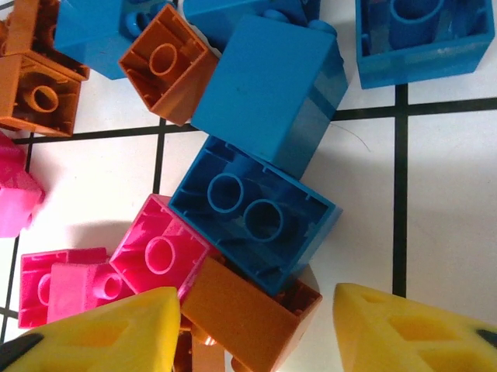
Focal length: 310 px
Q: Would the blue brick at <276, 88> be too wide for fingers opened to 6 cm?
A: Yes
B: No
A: B
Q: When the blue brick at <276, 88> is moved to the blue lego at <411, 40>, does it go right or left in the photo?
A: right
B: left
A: A
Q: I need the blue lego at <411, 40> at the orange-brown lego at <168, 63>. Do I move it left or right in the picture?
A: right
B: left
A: B
